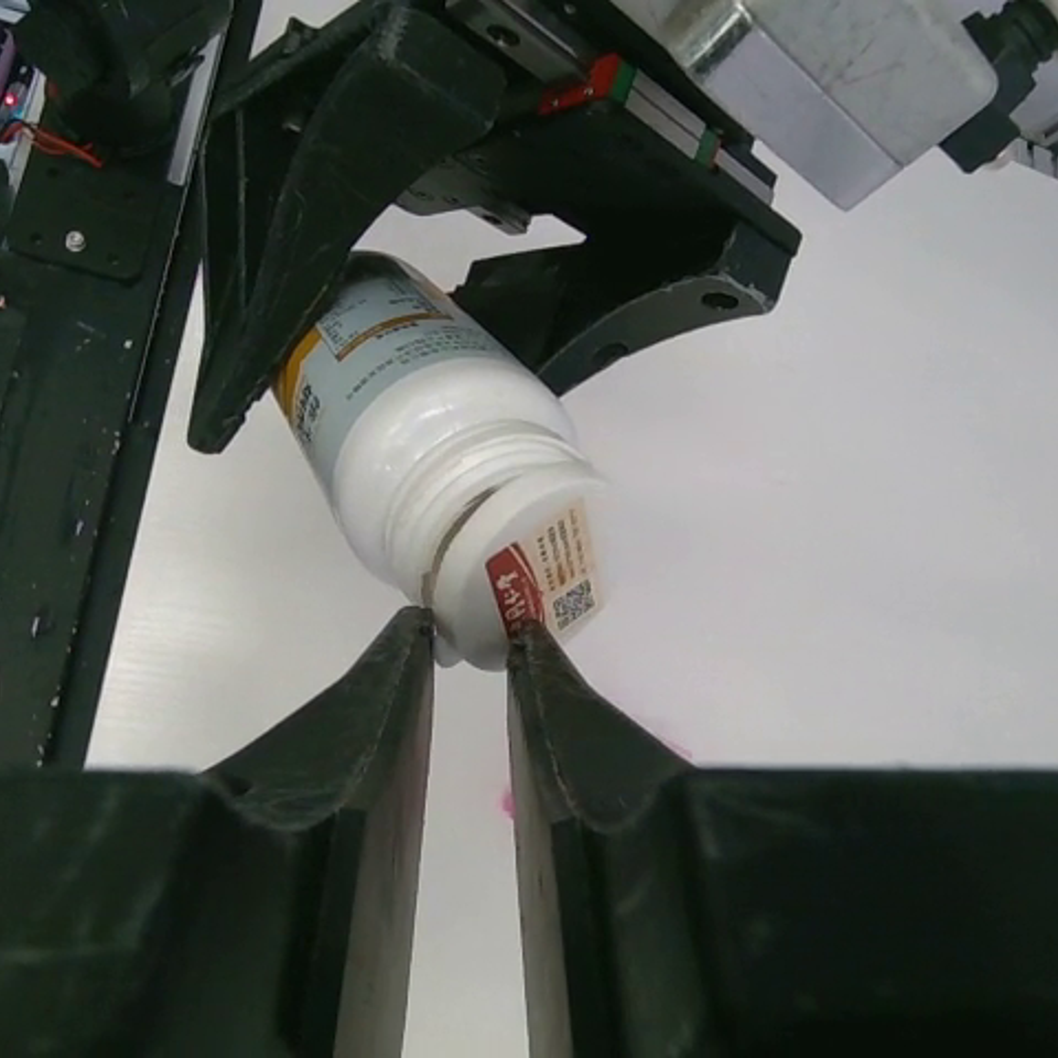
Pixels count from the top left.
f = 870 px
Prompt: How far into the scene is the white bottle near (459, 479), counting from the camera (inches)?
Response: 5.7 inches

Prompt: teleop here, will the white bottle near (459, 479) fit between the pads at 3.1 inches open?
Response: yes

